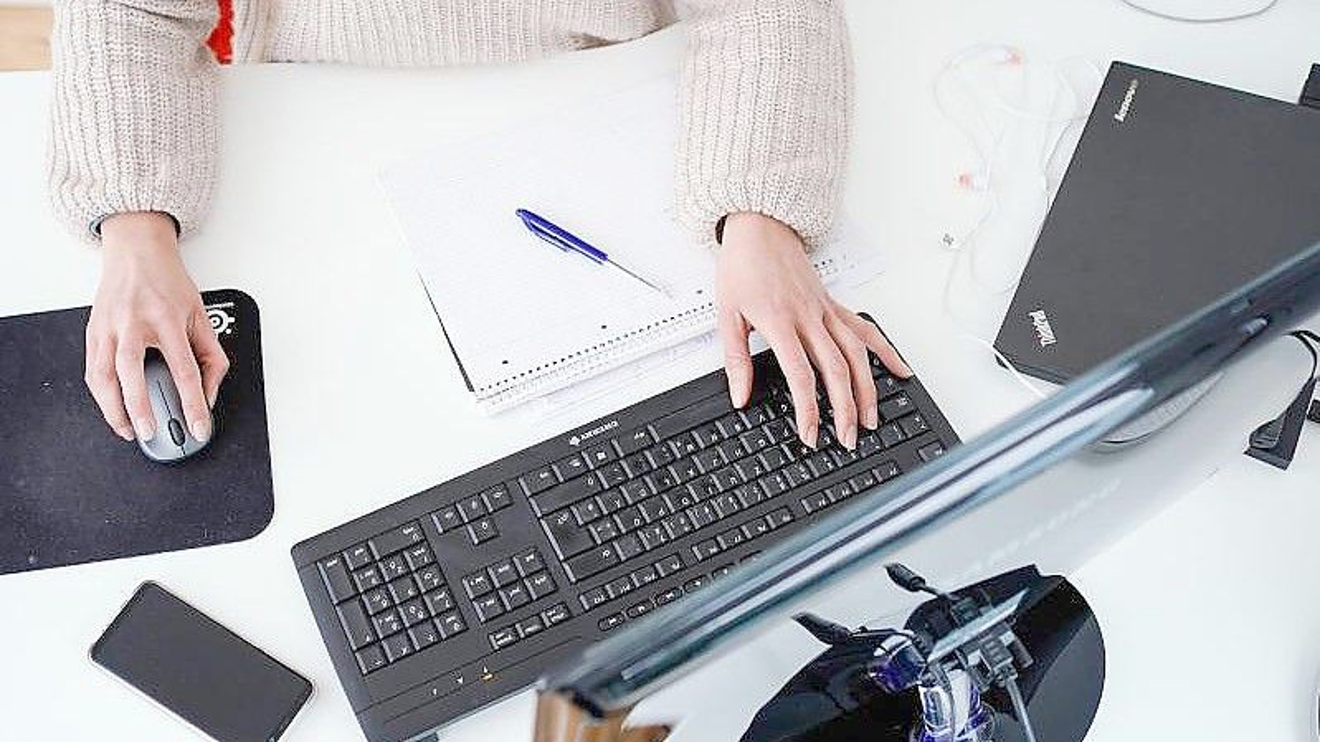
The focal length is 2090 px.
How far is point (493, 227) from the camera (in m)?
1.676
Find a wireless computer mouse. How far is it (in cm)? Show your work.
Location: (167, 418)
Edges: (154, 357), (177, 460)
Span in the image = √((177 − 154)² + (460 − 357)²) = 106 px
True span ≈ 7.8 cm
Distance from the camera = focal length × true span / span in the image = 2090 × 7.8 / 106 = 153.8 cm
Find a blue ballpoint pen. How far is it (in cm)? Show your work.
Location: (574, 243)
Edges: (514, 212), (668, 294)
Span in the image = √((668 − 514)² + (294 − 212)²) = 174 px
True span ≈ 13.9 cm
Distance from the camera = focal length × true span / span in the image = 2090 × 13.9 / 174 = 167.0 cm
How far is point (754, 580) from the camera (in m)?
1.061
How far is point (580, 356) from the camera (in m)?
1.612
